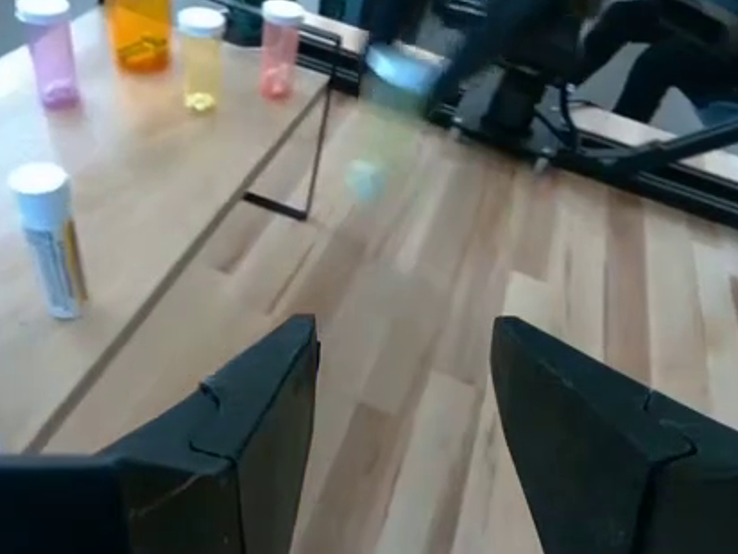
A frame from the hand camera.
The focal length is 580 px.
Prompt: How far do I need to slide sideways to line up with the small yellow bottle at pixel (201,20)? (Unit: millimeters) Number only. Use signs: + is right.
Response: -109

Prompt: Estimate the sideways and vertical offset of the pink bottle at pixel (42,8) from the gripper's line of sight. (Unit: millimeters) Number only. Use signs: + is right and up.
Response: -193, 69

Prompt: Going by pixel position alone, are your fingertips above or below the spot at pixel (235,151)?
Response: below

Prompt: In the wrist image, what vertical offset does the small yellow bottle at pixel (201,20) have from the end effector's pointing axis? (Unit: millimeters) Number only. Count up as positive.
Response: 63

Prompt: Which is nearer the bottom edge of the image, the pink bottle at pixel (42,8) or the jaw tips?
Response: the jaw tips

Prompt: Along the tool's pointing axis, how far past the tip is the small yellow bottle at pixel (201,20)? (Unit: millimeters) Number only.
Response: 281

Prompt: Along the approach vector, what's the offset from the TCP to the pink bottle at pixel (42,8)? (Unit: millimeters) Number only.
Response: 256

